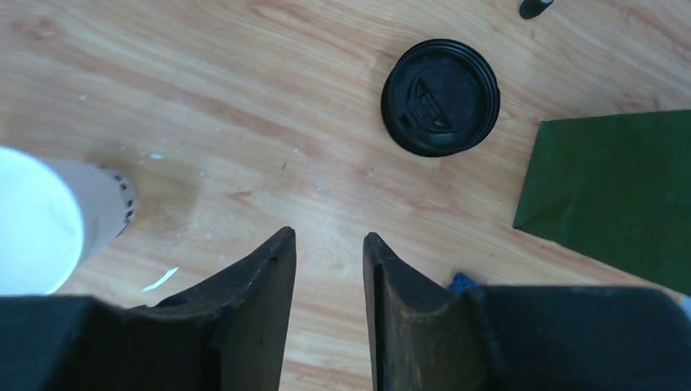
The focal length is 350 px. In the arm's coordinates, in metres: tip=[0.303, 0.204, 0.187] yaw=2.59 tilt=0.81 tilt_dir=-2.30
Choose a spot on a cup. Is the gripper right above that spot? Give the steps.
Cup: at (68, 199)
Spot straight below the gripper: (305, 198)
Error right in the image ≈ -0.131 m
Error up in the image ≈ 0.014 m
Image right, in the arm's axes = (cos(yaw), sin(yaw)) = (cos(2.59), sin(2.59)) = (-0.852, 0.524)
Image up, in the arm's axes = (-sin(yaw), cos(yaw)) = (-0.524, -0.852)
Move = error right * image right + error up * image up = -0.131 * (-0.852, 0.524) + 0.014 * (-0.524, -0.852) = (0.104, -0.081) m
Target = tip + move = (0.303, 0.204) + (0.104, -0.081) = (0.407, 0.123) m
Length of the move = sqrt(0.104^2 + (-0.081)^2) = 0.132 m
Lined up (within 0.02 m)? 0.132 >= 0.02, so no
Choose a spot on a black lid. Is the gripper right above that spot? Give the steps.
Black lid: at (440, 97)
Spot straight below the gripper: (305, 198)
Error right in the image ≈ 0.111 m
Error up in the image ≈ 0.085 m
Image right, in the arm's axes = (cos(yaw), sin(yaw)) = (cos(2.59), sin(2.59)) = (-0.852, 0.524)
Image up, in the arm's axes = (-sin(yaw), cos(yaw)) = (-0.524, -0.852)
Move = error right * image right + error up * image up = 0.111 * (-0.852, 0.524) + 0.085 * (-0.524, -0.852) = (-0.139, -0.014) m
Target = tip + move = (0.303, 0.204) + (-0.139, -0.014) = (0.164, 0.190) m
Length of the move = sqrt((-0.139)^2 + (-0.014)^2) = 0.140 m
Lined up (within 0.02 m)? 0.140 >= 0.02, so no
